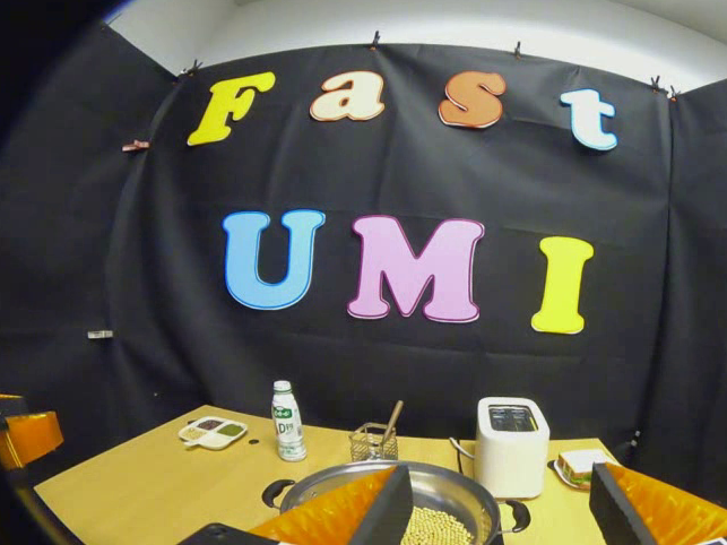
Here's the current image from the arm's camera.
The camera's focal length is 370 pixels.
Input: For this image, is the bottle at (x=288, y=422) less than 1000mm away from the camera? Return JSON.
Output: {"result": true}
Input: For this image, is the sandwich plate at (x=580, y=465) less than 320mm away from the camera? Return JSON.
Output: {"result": false}
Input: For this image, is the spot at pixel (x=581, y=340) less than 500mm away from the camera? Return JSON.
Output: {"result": false}
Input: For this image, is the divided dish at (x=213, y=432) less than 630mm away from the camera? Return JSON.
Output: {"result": false}
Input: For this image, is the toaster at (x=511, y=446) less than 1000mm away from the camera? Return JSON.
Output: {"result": true}
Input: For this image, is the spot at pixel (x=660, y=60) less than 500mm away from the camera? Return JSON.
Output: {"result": false}
